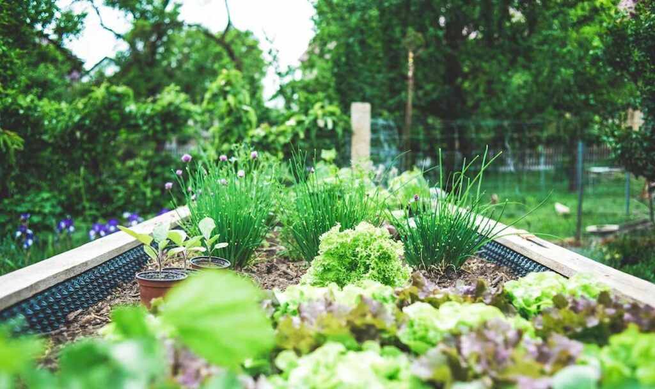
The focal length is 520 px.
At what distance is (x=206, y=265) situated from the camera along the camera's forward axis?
7.60 ft

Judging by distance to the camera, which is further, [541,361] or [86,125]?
[86,125]

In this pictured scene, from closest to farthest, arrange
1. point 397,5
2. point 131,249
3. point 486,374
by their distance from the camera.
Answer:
point 486,374 < point 131,249 < point 397,5

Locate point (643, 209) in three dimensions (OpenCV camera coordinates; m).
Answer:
(5.50, 0.26, 9.12)

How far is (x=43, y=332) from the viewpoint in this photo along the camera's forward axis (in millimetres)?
1891

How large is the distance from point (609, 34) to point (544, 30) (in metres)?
4.73

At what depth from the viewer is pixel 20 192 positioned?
17.4 feet

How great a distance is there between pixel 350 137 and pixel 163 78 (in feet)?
33.7

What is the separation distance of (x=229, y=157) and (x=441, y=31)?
16.2 ft

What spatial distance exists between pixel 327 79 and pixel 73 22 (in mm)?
5459

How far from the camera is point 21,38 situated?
3.74 m

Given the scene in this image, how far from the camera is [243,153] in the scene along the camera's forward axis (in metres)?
3.49

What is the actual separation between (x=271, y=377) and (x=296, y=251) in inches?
71.4

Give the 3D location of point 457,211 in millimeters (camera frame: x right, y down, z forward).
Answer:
(628, 82, 2531)

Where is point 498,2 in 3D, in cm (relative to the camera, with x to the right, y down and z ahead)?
(281, -316, 862)

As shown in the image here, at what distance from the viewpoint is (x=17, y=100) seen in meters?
4.96

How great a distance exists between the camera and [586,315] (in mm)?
1509

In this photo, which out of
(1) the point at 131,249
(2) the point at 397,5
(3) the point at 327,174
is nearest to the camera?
(1) the point at 131,249

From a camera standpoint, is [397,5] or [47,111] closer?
[47,111]

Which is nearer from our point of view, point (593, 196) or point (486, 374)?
point (486, 374)

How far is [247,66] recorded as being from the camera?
1401 centimetres

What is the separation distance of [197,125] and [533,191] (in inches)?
272

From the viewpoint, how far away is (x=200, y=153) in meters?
5.30
